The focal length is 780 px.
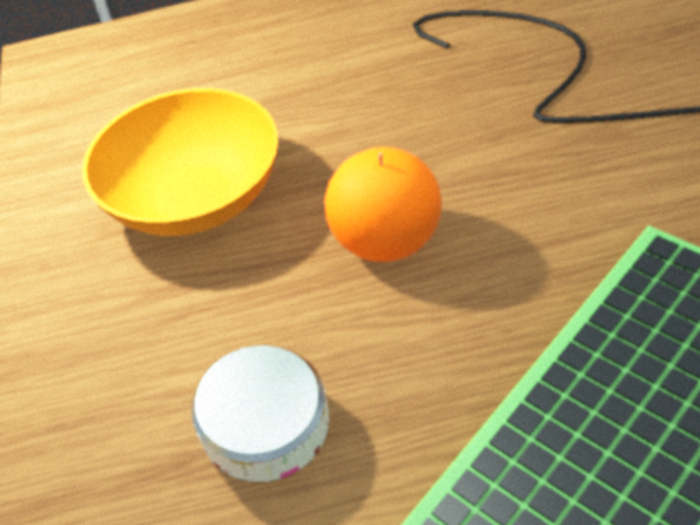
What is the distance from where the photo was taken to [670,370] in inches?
19.57

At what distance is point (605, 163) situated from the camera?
0.645 metres

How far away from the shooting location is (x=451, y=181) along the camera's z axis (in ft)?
2.113

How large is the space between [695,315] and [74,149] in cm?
53.2

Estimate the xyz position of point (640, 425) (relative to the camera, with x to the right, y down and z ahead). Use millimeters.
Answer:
(168, 95, 474)

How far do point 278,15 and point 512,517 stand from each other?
0.583m

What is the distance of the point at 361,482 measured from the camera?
1.563 ft

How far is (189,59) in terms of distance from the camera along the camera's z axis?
790 mm

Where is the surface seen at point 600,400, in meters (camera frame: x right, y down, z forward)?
(0.150, 0.084, 0.489)

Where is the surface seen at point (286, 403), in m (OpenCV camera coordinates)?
(-0.040, 0.087, 0.475)

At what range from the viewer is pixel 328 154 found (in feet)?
2.221

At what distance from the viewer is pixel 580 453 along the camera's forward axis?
1.521 feet

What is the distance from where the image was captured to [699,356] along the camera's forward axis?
502 mm

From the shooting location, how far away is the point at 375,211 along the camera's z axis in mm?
537
